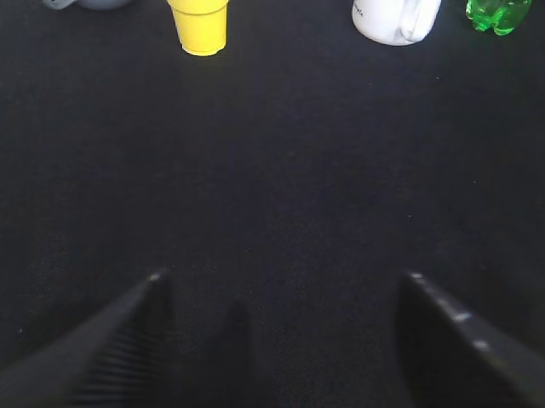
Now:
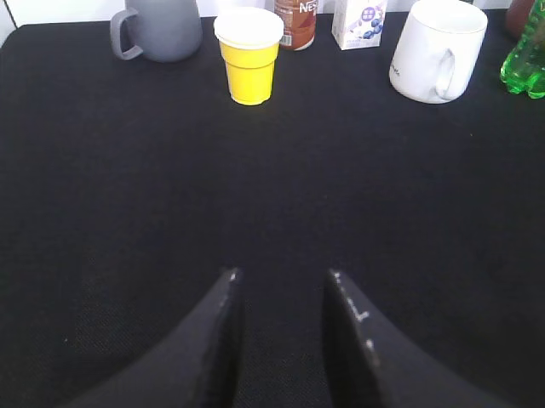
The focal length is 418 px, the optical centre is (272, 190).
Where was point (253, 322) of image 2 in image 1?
[223, 294]
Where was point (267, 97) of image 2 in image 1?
[223, 45]
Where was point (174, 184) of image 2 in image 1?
[126, 151]
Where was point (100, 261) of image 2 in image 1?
[50, 242]
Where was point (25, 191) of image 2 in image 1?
out of view
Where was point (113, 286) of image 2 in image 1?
[68, 268]
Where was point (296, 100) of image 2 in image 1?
[254, 48]
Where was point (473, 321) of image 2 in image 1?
[445, 273]
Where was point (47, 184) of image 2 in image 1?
out of view
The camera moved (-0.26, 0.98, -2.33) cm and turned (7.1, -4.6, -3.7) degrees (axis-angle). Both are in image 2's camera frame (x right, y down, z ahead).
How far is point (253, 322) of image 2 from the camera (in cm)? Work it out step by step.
Match in image 1: (223, 294)
Lens distortion: small
Corrected for the turn = (223, 294) rotated by (-7.1, 4.6, 3.7) degrees = (247, 348)
Shift in y = 348 - 322 = 26 px
Pixels from centre = 348 - 190 = 158 px
Depth = (focal length × move down - pixels from centre × move ahead) / shift = (418 × 0.98 - 158 × (-2.33)) / 26 = (409.64 - (-368.14)) / 26 = 777.78 / 26 = 29.9 cm
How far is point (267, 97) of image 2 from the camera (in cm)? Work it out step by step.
Match in image 1: (223, 45)
Lens distortion: small
Corrected for the turn = (223, 45) rotated by (-7.1, 4.6, 3.7) degrees = (265, 100)
Shift in y = 100 - 97 = 3 px, too small to triangulate
Depth ≈ 47.8 cm
